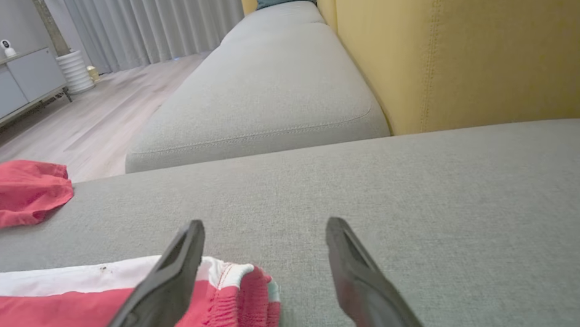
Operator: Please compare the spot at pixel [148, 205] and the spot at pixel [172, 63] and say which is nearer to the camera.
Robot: the spot at pixel [148, 205]
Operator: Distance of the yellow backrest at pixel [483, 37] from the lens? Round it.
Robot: 45 centimetres
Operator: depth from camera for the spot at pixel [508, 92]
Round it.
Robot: 48 centimetres
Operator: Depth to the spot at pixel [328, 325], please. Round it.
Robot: 19 centimetres
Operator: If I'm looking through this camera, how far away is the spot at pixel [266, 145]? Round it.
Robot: 58 centimetres
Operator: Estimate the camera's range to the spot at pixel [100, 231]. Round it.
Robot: 31 centimetres
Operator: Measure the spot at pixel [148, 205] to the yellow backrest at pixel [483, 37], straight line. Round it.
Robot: 49 centimetres
